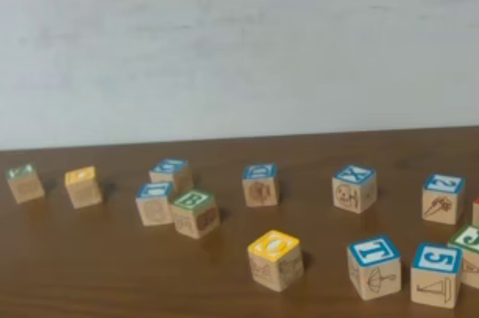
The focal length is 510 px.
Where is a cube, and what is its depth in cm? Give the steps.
Pixel: (436, 265)
Opposite edges: (430, 305), (440, 246)
Apparent size = sqrt((440 - 430)**2 + (305 - 246)**2) = 60 px
Actual size ~ 4.1 cm
Depth = focal length * actual size / apparent size = 510 * 4.1 / 60 = 34.9 cm
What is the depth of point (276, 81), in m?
0.605
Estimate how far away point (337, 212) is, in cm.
46.7
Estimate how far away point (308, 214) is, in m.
0.470
